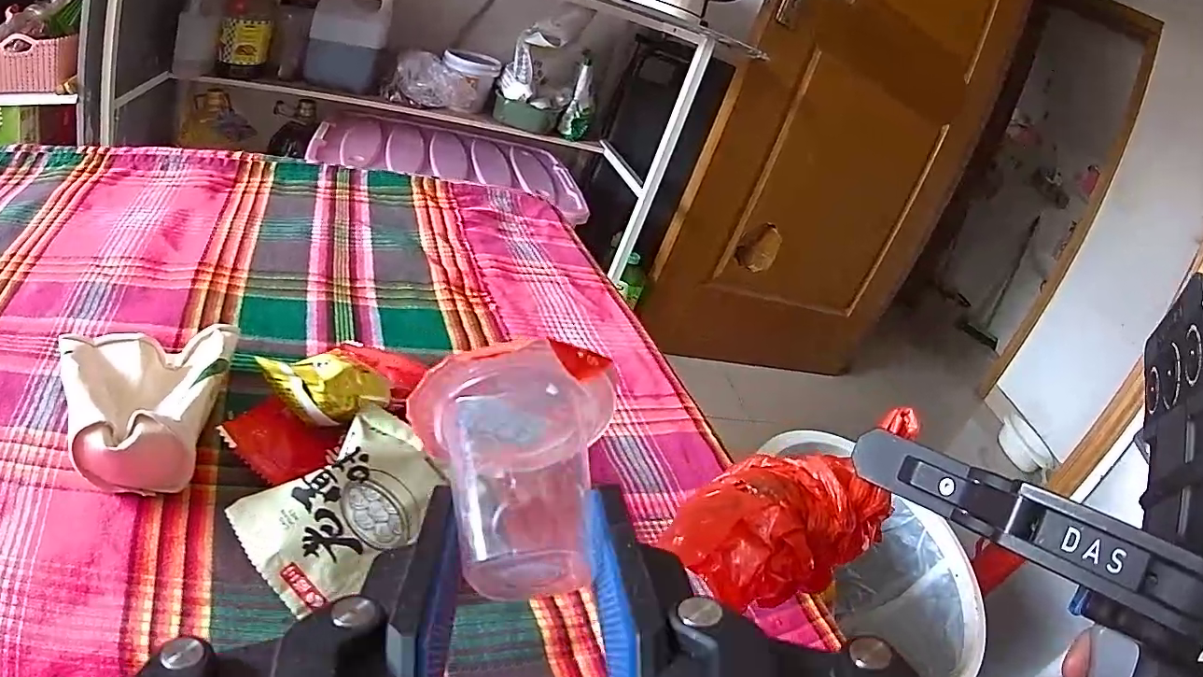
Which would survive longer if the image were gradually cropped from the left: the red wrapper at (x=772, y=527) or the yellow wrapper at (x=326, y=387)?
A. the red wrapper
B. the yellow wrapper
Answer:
A. the red wrapper
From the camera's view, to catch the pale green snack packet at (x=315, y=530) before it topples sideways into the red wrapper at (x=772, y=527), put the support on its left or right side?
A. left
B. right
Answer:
B. right
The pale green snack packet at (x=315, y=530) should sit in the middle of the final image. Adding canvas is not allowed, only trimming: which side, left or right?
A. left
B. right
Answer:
B. right
